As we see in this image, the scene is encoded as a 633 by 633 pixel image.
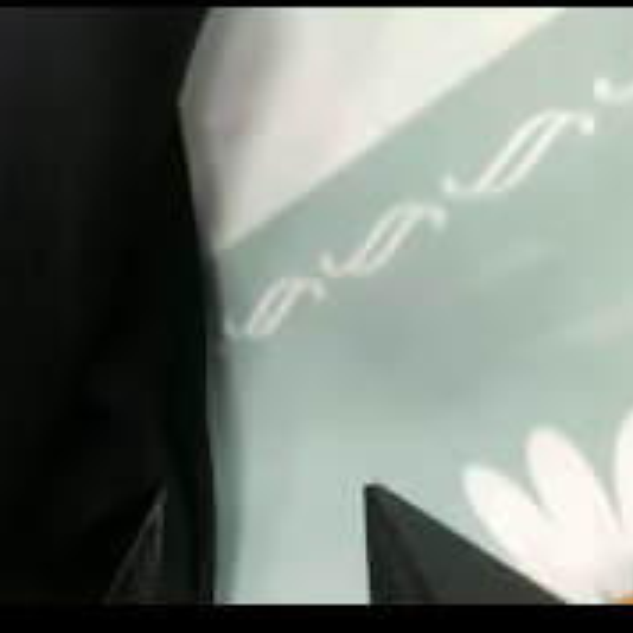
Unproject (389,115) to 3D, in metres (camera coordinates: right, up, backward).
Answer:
(0.017, 0.047, -0.194)

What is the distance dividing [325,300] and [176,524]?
8.8 cm

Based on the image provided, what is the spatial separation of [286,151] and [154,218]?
0.134ft

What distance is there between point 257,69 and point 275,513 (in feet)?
0.41

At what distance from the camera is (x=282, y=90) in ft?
0.69

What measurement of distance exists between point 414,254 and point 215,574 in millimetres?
124

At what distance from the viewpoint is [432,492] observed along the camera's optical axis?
0.21 meters

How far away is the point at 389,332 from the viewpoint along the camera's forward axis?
20.7 centimetres

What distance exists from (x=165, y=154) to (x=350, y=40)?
5.8cm

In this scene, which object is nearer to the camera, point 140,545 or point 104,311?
point 140,545

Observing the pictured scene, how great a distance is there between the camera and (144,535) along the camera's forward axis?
164mm

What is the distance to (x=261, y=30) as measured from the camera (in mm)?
204

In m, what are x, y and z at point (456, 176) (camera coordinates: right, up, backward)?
(0.032, 0.032, -0.190)

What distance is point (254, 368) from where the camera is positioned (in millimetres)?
229

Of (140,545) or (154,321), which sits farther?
(154,321)

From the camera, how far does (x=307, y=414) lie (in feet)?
0.74

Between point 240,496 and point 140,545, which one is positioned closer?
point 140,545

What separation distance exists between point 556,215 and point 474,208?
18mm

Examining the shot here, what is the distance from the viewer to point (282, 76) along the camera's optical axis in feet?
0.69

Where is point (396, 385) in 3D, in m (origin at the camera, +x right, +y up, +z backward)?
(0.020, -0.018, -0.209)

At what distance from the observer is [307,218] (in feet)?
0.69
